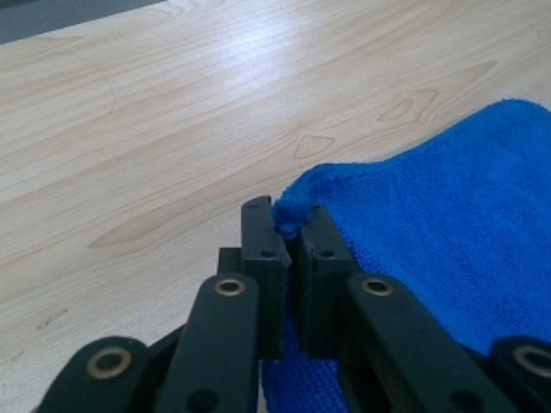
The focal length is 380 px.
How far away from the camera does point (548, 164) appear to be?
0.823 feet

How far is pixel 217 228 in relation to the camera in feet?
0.643

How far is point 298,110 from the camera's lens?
0.252 meters

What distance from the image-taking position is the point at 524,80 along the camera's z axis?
305 mm

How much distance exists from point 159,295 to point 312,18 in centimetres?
25.8

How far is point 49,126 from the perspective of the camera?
21.5 cm

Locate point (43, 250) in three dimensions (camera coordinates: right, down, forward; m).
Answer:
(-0.115, 0.022, 0.174)

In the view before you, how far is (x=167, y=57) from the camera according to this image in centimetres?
26.3

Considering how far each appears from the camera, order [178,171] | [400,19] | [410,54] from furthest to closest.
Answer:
[400,19], [410,54], [178,171]

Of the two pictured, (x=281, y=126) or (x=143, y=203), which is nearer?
(x=143, y=203)

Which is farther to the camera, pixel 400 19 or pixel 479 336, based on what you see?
pixel 400 19

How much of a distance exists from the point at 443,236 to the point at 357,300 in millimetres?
160

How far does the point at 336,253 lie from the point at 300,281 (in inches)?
0.47

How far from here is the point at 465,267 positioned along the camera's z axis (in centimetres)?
20.5

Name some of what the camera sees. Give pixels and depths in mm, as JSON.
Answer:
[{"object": "blue cloth", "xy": [479, 240], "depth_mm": 215}]

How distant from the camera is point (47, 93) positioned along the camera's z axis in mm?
229

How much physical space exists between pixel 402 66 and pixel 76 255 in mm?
262

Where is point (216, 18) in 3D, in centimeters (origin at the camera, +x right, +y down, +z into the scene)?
(-4.8, -15.2, 29.6)
